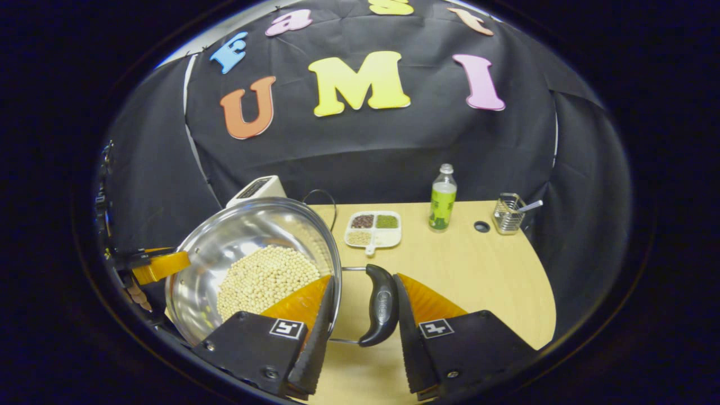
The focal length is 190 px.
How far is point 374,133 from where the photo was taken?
0.600m

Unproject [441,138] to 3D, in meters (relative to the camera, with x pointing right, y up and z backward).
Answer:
(0.290, 0.282, -0.562)

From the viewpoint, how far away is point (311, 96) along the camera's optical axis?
0.546 metres

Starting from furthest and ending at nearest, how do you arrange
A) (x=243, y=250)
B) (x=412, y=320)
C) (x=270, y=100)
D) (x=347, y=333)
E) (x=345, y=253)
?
(x=270, y=100)
(x=345, y=253)
(x=347, y=333)
(x=243, y=250)
(x=412, y=320)

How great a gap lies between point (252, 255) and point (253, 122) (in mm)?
662

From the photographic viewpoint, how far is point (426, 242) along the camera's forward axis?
45.2 centimetres

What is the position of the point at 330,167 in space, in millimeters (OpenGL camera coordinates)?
(-121, 178, -692)

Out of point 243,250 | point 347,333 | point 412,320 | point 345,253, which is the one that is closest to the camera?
point 412,320

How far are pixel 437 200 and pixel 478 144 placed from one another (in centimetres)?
36.7

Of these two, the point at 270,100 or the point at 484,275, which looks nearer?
the point at 484,275

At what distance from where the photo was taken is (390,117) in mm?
558

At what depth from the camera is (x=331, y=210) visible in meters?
0.636

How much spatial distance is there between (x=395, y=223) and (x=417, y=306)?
17.21 inches

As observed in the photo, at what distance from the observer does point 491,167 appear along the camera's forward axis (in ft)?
1.878

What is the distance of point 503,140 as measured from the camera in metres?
0.494

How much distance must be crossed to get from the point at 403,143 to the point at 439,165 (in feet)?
0.549

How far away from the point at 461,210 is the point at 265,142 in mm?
808

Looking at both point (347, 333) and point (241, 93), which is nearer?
point (347, 333)

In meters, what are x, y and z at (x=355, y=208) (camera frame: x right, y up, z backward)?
(-0.020, -0.008, -0.631)

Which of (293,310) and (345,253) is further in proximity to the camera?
(345,253)

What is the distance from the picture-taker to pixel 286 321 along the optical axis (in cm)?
6.5

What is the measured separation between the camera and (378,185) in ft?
2.339

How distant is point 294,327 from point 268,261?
16.7 centimetres
